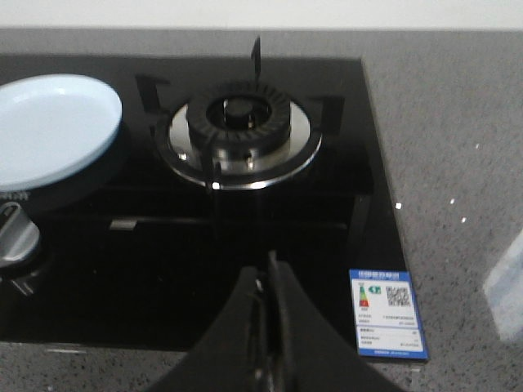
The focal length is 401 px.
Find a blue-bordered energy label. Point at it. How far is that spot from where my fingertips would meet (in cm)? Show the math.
Where the fingertips would meet: at (269, 296), depth ≈ 11.7 cm
Blue-bordered energy label: at (386, 324), depth ≈ 28.8 cm
Forward = object depth - fingertip depth = 28.8 - 11.7 = 17.1 cm
Right of the fingertips ≈ 8.8 cm
Down from the fingertips ≈ 6.6 cm
Total distance = √(forward² + right² + down²) = √(17.1² + 8.8² + 6.6²) = 20.3 cm
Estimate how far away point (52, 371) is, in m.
0.279
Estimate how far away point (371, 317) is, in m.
0.292
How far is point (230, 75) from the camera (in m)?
0.525
